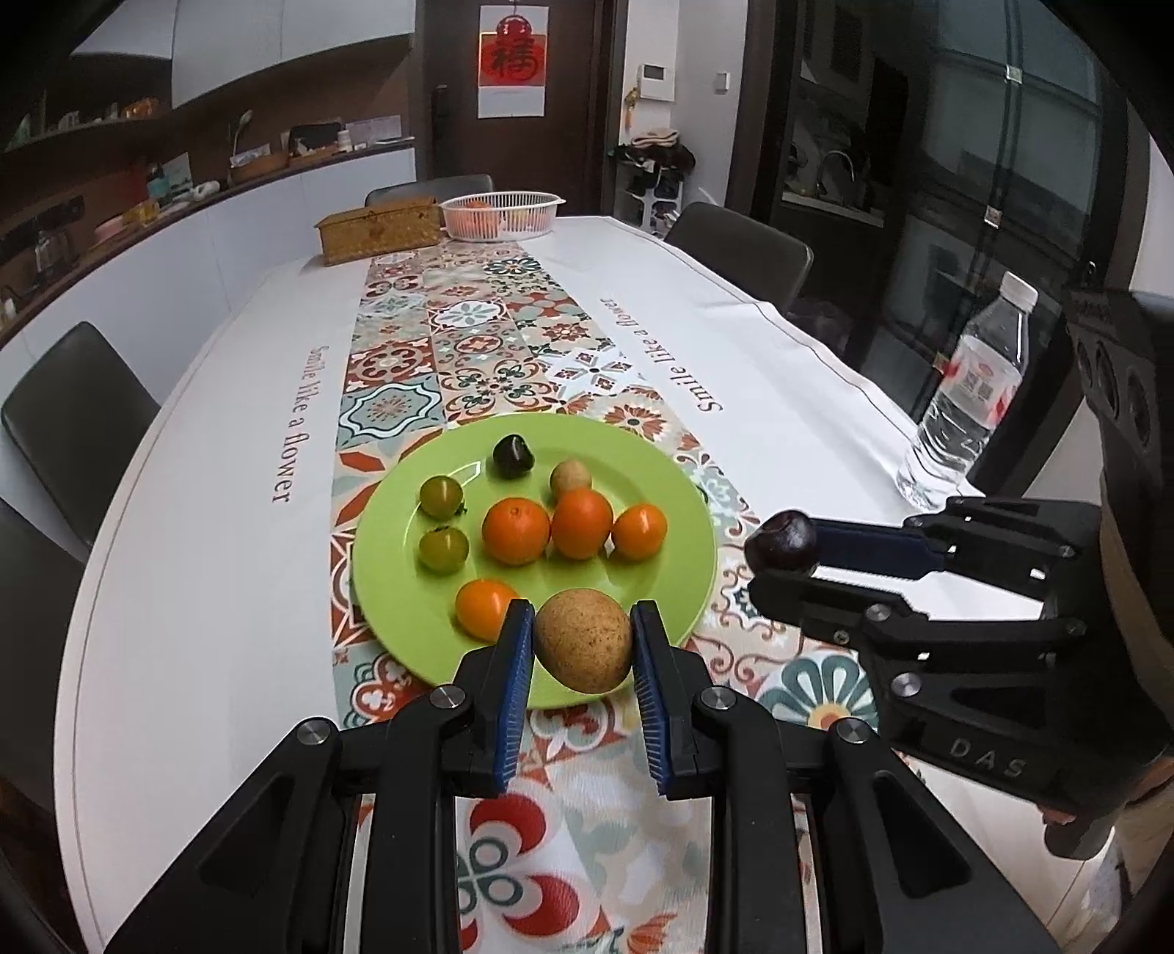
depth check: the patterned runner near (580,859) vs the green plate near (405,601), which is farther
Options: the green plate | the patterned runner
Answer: the green plate
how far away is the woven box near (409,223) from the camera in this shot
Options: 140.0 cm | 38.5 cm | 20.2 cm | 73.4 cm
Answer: 73.4 cm
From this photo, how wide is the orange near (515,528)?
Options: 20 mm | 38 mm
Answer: 38 mm
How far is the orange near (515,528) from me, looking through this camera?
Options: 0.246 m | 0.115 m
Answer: 0.246 m
